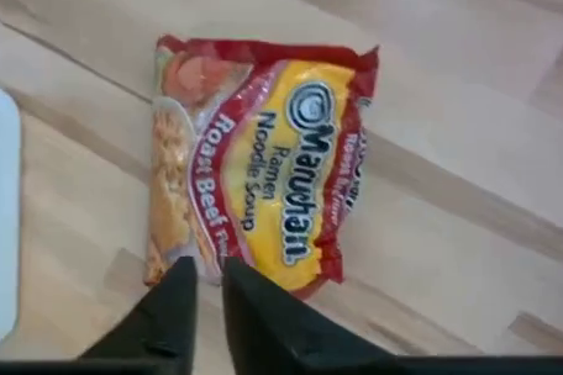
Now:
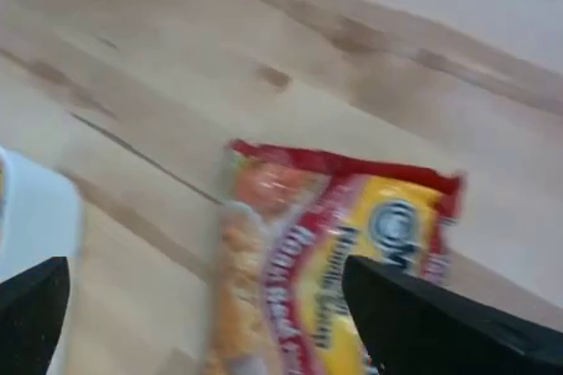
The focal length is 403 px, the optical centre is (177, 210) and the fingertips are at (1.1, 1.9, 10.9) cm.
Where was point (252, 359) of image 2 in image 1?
[186, 247]
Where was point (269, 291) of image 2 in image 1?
[199, 183]
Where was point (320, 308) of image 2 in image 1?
[246, 195]
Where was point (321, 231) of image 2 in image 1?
[244, 119]
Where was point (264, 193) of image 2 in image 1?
[191, 86]
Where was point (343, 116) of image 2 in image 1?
[272, 4]
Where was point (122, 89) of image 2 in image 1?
out of view
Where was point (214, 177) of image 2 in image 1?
[147, 77]
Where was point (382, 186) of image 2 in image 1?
[300, 70]
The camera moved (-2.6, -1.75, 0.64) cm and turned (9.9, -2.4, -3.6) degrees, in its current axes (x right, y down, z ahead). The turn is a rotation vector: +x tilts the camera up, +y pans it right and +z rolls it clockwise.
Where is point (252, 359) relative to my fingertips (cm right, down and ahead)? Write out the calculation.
In image 1: (186, 247)
Lens distortion: small
Without the rotation = (186, 247) rotated by (-9.9, 2.4, 3.6) degrees = (199, 320)
Parallax in x = 199 - 252 = -53 px
Pixels from centre = 199 - 177 = 22 px
Depth = (focal length × move right - pixels from centre × move ahead) / parallax = (403 × (-2.6) - 22 × 0.64) / (-53) = (-1047.8 - 14.08) / (-53) = -1061.88 / (-53) = 20.0 cm
Right of the camera = (x - centre x) × depth / focal length = (252 - 177) × 20.0 / 403 = 3.7 cm
Down from the camera = (y - centre y) × depth / focal length = (359 - 210) × 20.0 / 403 = 7.4 cm
Offset = (right, down, depth) - fingertips = (3.7, 7.4, 20.0) - (1.1, 1.9, 10.9) = (2.6, 5.5, 9.1) cm
Between the fingers? no
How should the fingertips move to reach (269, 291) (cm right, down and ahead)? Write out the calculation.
In image 1: (199, 183)
Lens distortion: small
Without the rotation = (199, 183) rotated by (-9.9, 2.4, 3.6) degrees = (216, 255)
Parallax in x = 216 - 269 = -53 px
Pixels from centre = 216 - 177 = 39 px
Depth = (focal length × move right - pixels from centre × move ahead) / parallax = (403 × (-2.6) - 39 × 0.64) / (-53) = (-1047.8 - 24.96) / (-53) = -1072.76 / (-53) = 20.2 cm
Right of the camera = (x - centre x) × depth / focal length = (269 - 177) × 20.2 / 403 = 4.6 cm
Down from the camera = (y - centre y) × depth / focal length = (291 - 210) × 20.2 / 403 = 4.1 cm
Offset = (right, down, depth) - fingertips = (4.6, 4.1, 20.2) - (1.1, 1.9, 10.9) = (3.5, 2.2, 9.3) cm
Between the fingers? no
